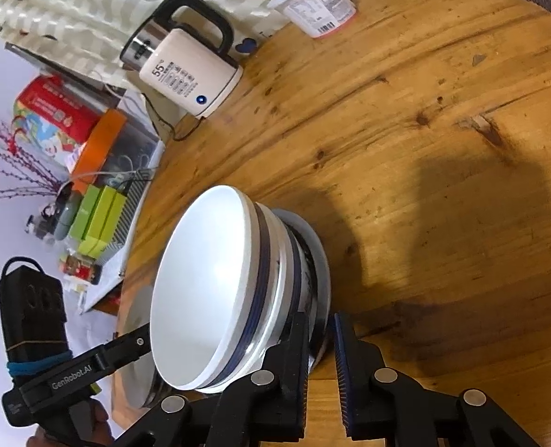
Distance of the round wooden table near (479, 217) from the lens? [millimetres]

123

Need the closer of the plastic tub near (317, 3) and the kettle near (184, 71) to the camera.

plastic tub

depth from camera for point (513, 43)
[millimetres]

134

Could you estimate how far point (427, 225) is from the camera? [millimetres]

144

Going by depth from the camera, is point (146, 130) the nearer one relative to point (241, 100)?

no

